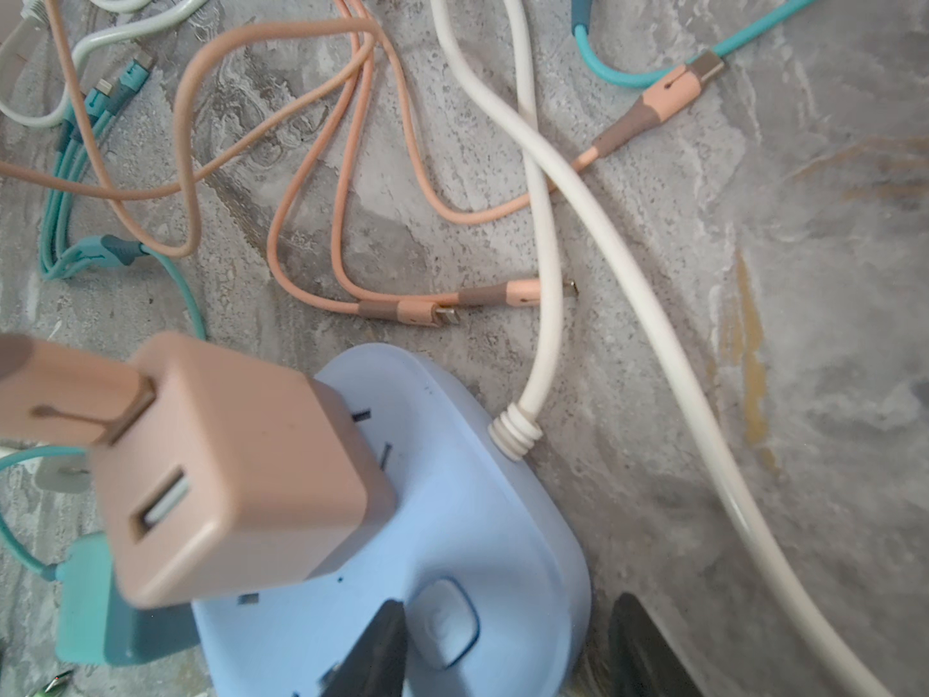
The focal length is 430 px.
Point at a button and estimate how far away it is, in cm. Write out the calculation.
Location: (440, 613)
Opposite edges: (413, 643), (470, 604)
Size in the image = √((470 - 413)² + (643 - 604)²) = 69 px
Actual size ≈ 1.6 cm
Distance = focal length × actual size / size in the image = 430 × 1.6 / 69 = 10.0 cm
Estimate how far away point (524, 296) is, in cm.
12.9
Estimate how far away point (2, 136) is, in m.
0.32
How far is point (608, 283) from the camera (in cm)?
12.8
